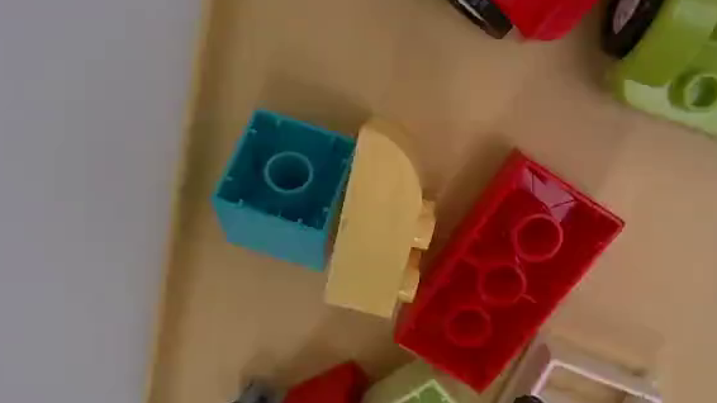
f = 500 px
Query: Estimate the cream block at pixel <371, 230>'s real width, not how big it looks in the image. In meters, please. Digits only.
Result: 0.024
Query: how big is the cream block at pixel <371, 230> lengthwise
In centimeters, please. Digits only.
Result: 4.6
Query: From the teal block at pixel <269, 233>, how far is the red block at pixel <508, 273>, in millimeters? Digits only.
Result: 69
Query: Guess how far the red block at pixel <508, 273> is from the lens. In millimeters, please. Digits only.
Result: 142
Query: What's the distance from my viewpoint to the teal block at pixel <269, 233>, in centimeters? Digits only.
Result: 13.9
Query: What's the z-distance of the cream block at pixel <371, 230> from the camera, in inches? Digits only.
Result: 5.1
